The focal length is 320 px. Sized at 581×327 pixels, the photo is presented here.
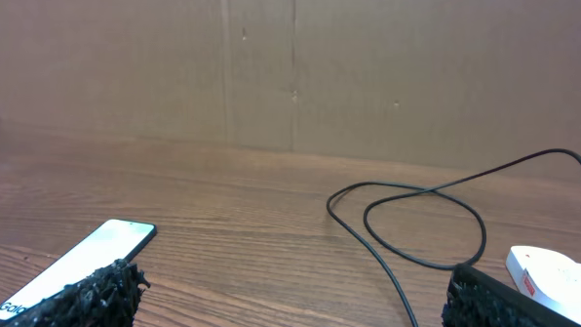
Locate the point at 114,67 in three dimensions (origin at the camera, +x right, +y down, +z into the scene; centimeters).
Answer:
(-38.6, -21.0, 69.7)

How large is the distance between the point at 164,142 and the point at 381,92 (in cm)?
48.0

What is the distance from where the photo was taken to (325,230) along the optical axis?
415mm

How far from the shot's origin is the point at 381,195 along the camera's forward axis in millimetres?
493

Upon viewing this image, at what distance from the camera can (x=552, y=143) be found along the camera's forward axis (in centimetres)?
52.1

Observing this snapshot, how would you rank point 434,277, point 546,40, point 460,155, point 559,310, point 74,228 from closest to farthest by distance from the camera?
point 559,310, point 434,277, point 74,228, point 546,40, point 460,155

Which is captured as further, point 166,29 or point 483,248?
point 166,29

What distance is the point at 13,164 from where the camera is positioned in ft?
2.017

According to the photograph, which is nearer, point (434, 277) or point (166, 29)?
point (434, 277)

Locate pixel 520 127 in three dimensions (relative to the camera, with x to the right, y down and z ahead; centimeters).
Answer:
(39.0, -6.1, 52.5)

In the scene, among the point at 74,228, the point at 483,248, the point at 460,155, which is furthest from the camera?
the point at 460,155

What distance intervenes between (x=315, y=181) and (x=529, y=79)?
0.383 m

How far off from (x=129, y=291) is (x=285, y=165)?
51.1 cm

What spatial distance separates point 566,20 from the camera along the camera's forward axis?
0.456 m

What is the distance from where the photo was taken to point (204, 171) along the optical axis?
0.580 metres

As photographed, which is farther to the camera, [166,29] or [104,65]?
[104,65]

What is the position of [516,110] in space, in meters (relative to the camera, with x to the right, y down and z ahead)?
(0.378, -0.088, 0.517)

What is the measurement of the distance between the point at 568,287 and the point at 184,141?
0.674 meters

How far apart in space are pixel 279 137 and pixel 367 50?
0.781 ft

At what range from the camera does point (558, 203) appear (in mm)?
467

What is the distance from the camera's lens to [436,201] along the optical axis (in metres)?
0.476

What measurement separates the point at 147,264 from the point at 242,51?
16.40 inches

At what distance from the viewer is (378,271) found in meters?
0.348
